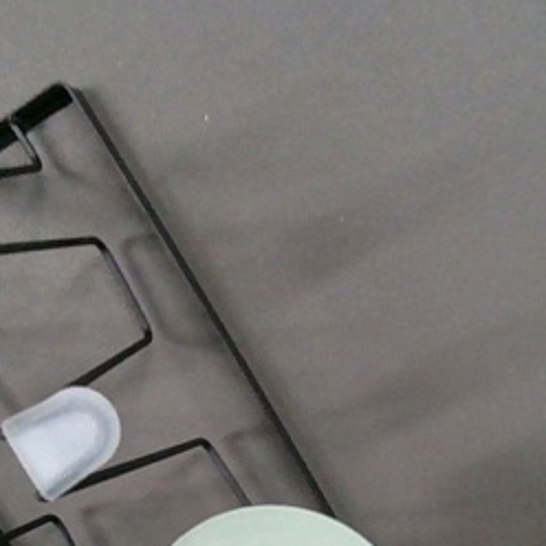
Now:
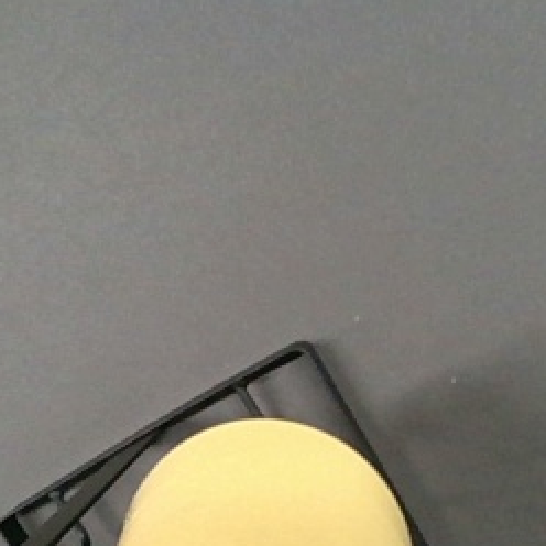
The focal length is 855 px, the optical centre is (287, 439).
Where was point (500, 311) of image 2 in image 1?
[241, 51]
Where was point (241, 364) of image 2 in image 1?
[20, 112]
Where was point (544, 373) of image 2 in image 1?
[283, 107]
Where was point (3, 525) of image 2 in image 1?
out of view
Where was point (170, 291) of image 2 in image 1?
out of view
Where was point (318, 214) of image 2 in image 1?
out of view
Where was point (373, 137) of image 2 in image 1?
out of view
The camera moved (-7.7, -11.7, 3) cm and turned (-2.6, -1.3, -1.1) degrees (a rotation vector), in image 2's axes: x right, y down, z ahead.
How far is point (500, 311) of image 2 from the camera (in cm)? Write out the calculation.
Same point in image 1: (241, 51)
Lens distortion: small
With the camera's turn undone = (241, 51) rotated by (2.6, 1.3, 1.1) degrees = (268, 3)
Disparity in y = 3 − 311 = -308 px
Pixels from centre = 3 − 439 = -436 px
Depth = (focal length × move down − pixels from centre × move ahead) ÷ disparity = (855 × (-11.7) − (-436) × 3) ÷ (-308) = (-10003.5 − (-1308)) ÷ (-308) = -8695.5 ÷ (-308) = 28.2 cm
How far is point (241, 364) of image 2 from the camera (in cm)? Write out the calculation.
Same point in image 1: (20, 112)
Lens distortion: small
With the camera's turn undone = (20, 112) rotated by (2.6, 1.3, 1.1) degrees = (43, 64)
Disparity in y = 64 − 364 = -300 px
Pixels from centre = 64 − 439 = -375 px
Depth = (focal length × move down − pixels from centre × move ahead) ÷ disparity = (855 × (-11.7) − (-375) × 3) ÷ (-300) = (-10003.5 − (-1125)) ÷ (-300) = -8878.5 ÷ (-300) = 29.6 cm
